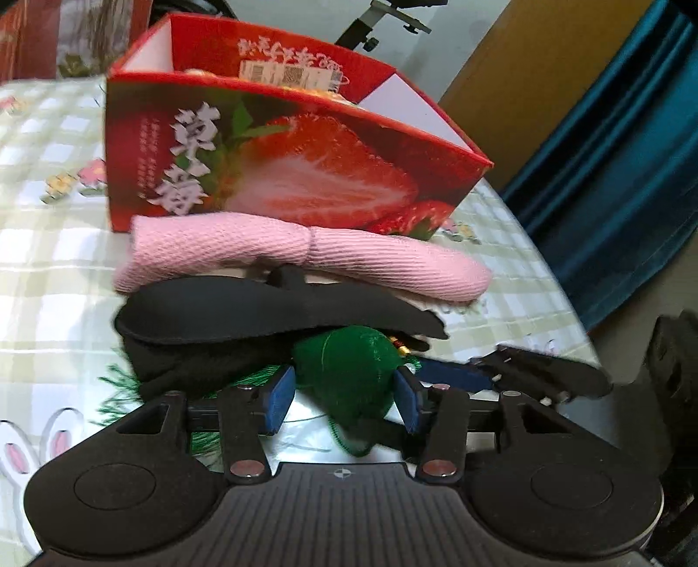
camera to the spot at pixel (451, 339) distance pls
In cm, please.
Roughly 29.2 centimeters from the viewpoint.
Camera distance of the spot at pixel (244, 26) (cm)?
26.2 centimeters or so.
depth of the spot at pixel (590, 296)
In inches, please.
The spot at pixel (590, 296) sits about 20.0 inches away.
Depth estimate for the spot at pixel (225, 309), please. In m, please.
Depth: 0.168 meters.
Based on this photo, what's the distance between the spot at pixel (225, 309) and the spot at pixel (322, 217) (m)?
That's roughly 0.128 meters.
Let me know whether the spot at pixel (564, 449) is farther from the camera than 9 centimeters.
nope
